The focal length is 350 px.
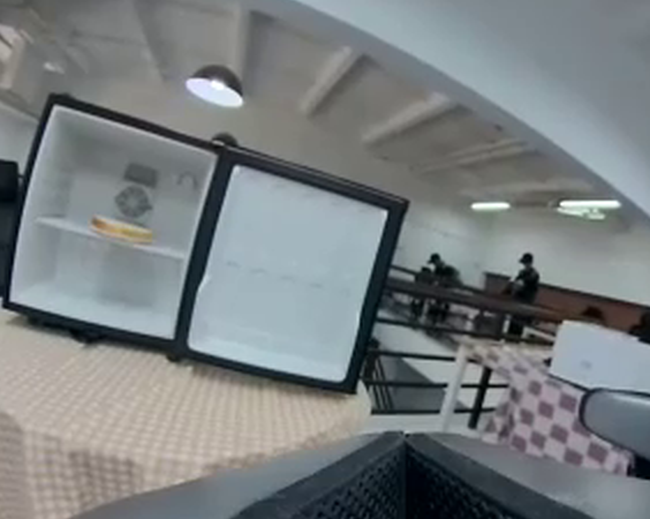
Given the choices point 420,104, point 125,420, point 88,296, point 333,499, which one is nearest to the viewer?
point 333,499

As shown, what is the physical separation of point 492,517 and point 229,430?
0.580 meters

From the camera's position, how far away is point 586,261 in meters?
4.472

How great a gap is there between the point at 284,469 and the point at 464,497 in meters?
0.048

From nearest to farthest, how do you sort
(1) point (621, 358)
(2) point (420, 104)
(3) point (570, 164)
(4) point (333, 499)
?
(4) point (333, 499) < (1) point (621, 358) < (3) point (570, 164) < (2) point (420, 104)

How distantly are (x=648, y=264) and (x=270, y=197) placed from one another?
590.2 cm

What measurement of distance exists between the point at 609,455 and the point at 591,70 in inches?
103.56

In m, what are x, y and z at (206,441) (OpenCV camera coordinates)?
(-0.192, 0.280, 0.510)

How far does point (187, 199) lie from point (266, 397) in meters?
0.555

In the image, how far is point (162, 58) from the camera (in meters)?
4.333

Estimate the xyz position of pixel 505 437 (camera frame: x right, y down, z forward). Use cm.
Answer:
(78.4, 81.0, 132.0)

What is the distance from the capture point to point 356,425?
0.720 meters

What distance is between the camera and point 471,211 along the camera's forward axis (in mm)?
5318

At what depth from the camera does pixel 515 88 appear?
1795mm

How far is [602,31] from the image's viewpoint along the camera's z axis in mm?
1956

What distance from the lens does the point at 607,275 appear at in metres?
4.242

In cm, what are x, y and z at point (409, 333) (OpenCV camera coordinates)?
(96.2, 86.6, 391.0)

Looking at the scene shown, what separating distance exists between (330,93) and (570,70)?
134.98 inches

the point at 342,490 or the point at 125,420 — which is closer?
the point at 342,490

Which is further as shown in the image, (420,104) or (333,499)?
(420,104)

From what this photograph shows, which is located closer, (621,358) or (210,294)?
(210,294)

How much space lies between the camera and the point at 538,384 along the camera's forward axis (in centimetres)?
124.0

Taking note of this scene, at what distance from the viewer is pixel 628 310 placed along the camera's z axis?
3.899m
